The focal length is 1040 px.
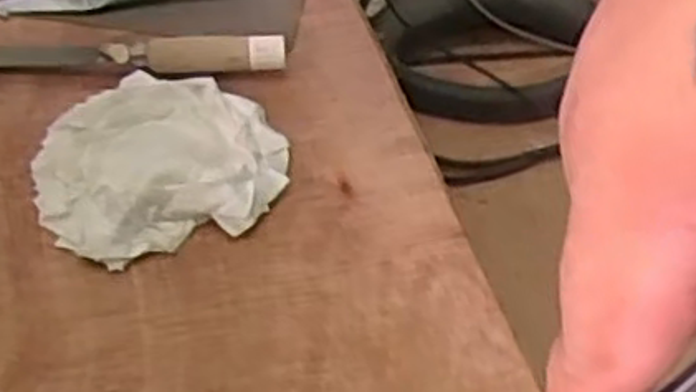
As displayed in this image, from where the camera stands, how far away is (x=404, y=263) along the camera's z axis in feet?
2.358

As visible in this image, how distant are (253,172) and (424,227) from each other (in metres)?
0.126

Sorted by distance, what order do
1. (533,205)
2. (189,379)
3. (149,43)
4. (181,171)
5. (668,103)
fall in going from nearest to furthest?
(668,103), (189,379), (181,171), (149,43), (533,205)

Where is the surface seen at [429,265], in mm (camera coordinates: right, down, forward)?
(56, 48, 718)

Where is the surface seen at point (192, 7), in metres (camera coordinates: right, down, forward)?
(-0.128, -0.155, 0.855)

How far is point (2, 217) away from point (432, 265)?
11.89 inches

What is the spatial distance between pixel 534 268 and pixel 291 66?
466 millimetres

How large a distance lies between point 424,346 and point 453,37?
66.1cm

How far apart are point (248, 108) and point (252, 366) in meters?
0.218

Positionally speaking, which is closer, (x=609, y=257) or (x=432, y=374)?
(x=609, y=257)

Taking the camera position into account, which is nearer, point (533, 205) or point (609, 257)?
point (609, 257)

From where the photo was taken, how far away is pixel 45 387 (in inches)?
25.29

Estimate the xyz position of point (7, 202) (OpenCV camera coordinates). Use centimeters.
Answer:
(-24.1, 0.5, 72.4)

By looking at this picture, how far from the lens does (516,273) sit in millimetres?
1168

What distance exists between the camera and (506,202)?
1.191m

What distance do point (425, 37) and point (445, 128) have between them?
122mm

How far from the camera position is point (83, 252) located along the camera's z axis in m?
0.696

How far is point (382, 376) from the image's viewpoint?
664mm

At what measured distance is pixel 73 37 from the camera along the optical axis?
0.824m

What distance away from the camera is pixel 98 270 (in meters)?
0.697

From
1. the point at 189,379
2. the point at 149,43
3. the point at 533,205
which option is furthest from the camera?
the point at 533,205

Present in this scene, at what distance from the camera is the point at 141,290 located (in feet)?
2.274

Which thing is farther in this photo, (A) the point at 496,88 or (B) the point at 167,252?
(A) the point at 496,88
